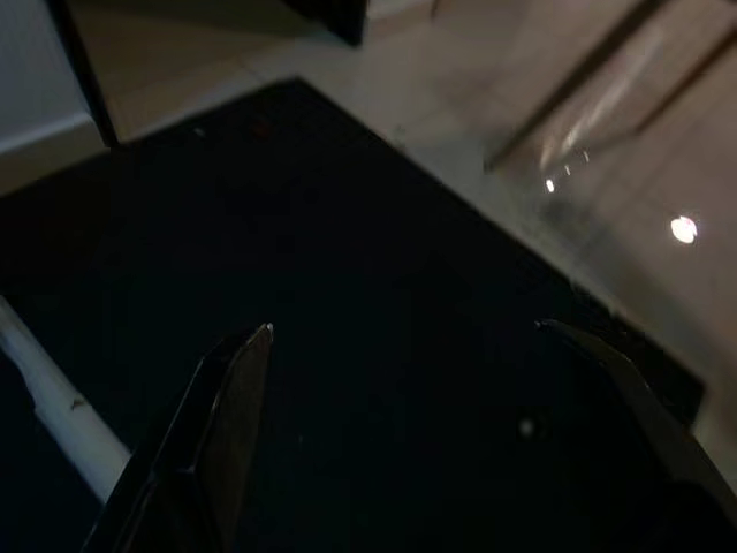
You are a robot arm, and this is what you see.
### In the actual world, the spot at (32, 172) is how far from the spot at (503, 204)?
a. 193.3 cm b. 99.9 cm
b

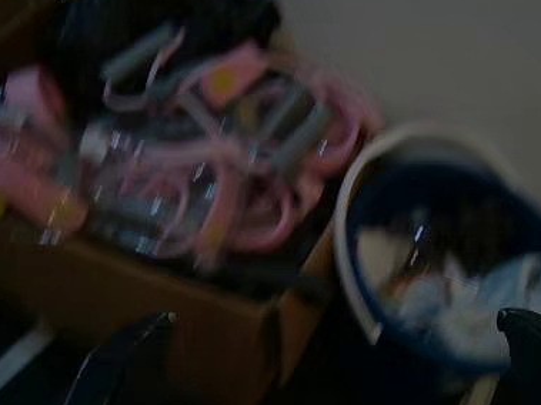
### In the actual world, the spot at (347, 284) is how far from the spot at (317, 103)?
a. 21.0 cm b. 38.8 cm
a

